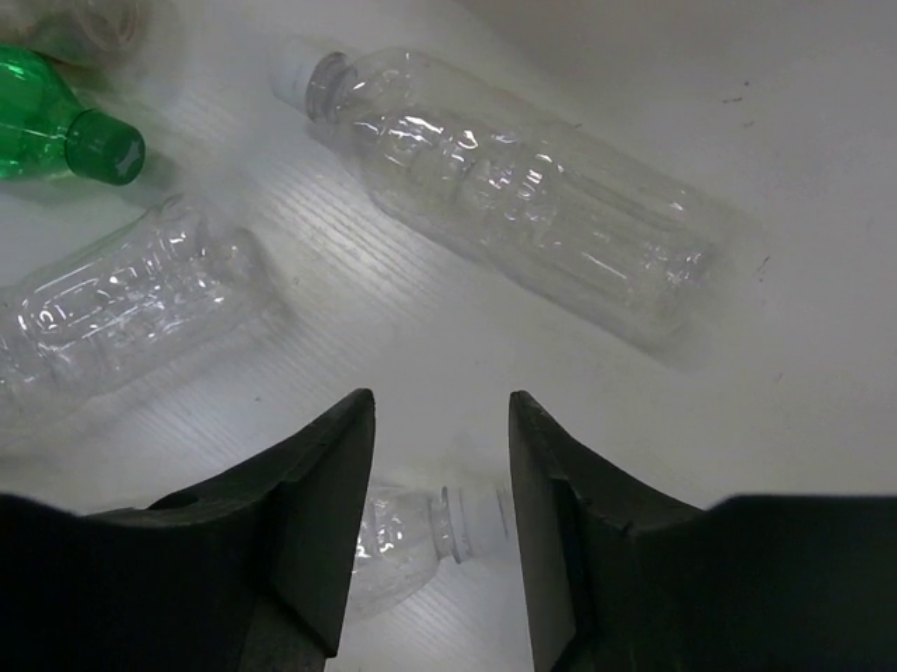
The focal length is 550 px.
Putting the white cap near (295,59) into the spot the green cap near (104,147) currently occupies means moving it which way in the image, right or left?
left

Pushing the white cap near (295,59) leftward: does that bring it nearer the image centre?
no

Suppose the green bottle near (51,136) gets bumped leftward in the photo. Does that move it toward the centre?
no

Which half of the photo could you skip when looking for the green bottle near (51,136), right or left?
right

